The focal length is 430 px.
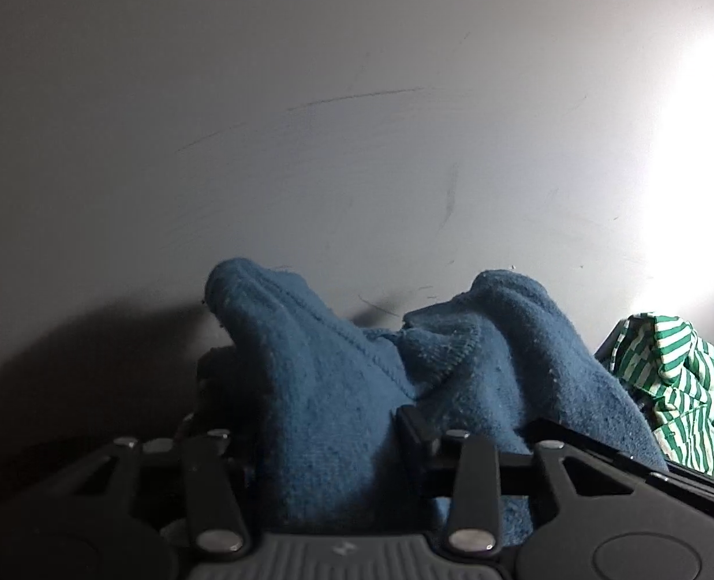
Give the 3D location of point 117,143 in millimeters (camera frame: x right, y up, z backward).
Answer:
(-114, 71, -175)

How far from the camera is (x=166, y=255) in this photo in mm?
216

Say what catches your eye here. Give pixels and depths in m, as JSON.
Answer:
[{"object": "scuffed grey table", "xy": [335, 100], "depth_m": 0.202}, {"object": "green-striped shirt", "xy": [680, 382], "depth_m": 0.395}]

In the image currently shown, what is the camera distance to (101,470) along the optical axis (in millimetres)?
77

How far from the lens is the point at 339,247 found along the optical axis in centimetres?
25.2

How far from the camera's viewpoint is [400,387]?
0.15 m

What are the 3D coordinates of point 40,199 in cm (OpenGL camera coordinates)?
(-16.0, 4.8, -17.2)

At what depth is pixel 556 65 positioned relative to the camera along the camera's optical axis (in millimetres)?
223

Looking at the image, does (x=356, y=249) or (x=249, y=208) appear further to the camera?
(x=356, y=249)

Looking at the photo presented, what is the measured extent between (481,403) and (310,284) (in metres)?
0.14

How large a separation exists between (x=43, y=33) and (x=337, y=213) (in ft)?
0.61

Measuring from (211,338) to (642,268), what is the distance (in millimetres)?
409

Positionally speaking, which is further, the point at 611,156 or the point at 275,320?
the point at 611,156

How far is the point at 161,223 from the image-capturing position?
0.21m

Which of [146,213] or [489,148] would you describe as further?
[489,148]

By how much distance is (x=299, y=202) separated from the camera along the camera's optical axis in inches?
8.96

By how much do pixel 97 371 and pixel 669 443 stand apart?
53.2cm

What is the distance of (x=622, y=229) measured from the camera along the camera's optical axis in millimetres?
331
